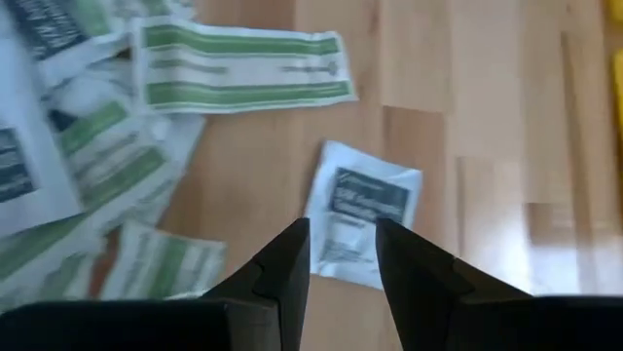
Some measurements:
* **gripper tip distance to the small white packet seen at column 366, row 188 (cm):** 4
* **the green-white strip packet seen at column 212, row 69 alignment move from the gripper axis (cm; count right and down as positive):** [-5, -5]
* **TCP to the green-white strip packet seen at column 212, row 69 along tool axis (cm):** 3
